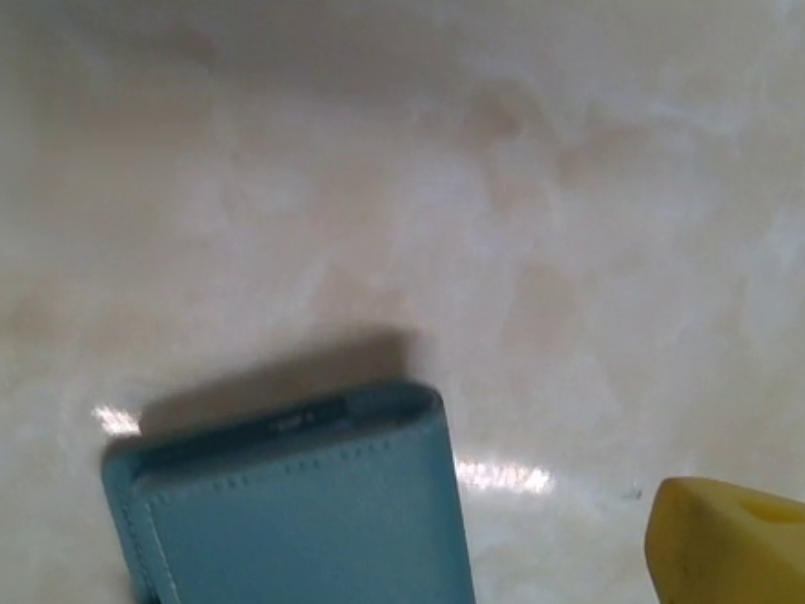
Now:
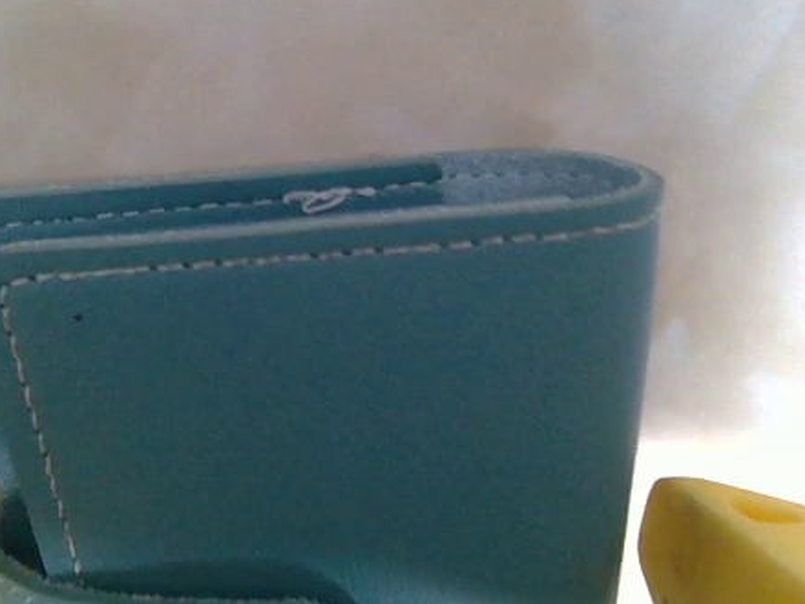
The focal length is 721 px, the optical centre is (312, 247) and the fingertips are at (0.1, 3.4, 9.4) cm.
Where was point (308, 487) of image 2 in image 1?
[302, 580]
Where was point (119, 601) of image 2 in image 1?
out of view
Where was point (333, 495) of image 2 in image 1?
[314, 582]
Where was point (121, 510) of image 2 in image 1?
out of view
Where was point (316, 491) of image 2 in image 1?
[306, 581]
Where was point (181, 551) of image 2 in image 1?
out of view
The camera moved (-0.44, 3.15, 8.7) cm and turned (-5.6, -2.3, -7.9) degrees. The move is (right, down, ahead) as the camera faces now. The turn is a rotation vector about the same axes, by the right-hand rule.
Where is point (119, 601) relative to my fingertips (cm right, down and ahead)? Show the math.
Same point in image 1: out of view, so can't triangulate
Depth by eye ≈ 8.0 cm
Right of the camera = (x - centre x) · depth / focal length = (119 - 312) · 8.0 / 721 = -2.1 cm
Down from the camera = (y - centre y) · depth / focal length = (601 - 247) · 8.0 / 721 = 3.9 cm
From the fingertips = (right, down, depth) - fingertips = (-2.1, 3.9, 8.0) - (0.1, 3.4, 9.4) = (-2.2, 0.5, -1.4) cm
Between the fingers? maybe
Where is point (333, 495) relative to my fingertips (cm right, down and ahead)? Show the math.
Same point in image 1: (314, 582)
Lens distortion: small
Corrected for the turn = (314, 582) rotated by (5.6, 2.3, 7.9) degrees = (303, 499)
Shift in x = 303 - 333 = -30 px
Pixels from centre = 303 - 312 = -9 px
Depth = (focal length · move right - pixels from centre · move ahead) / shift = (721 · (-0.44) - (-9) · 8.7) / (-30) = (-317.24 - (-78.3)) / (-30) = -238.94 / (-30) = 8.0 cm
Right of the camera = (x - centre x) · depth / focal length = (333 - 312) · 8.0 / 721 = 0.2 cm
Down from the camera = (y - centre y) · depth / focal length = (495 - 247) · 8.0 / 721 = 2.8 cm
From the fingertips = (right, down, depth) - fingertips = (0.2, 2.8, 8.0) - (0.1, 3.4, 9.4) = (0.1, -0.6, -1.4) cm
Between the fingers? maybe
